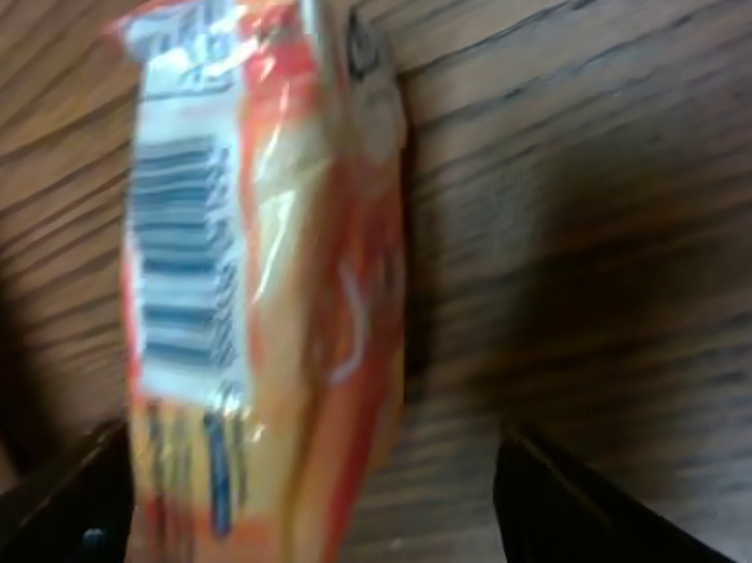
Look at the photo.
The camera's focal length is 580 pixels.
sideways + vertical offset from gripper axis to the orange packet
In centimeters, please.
0.6 left, 4.3 up

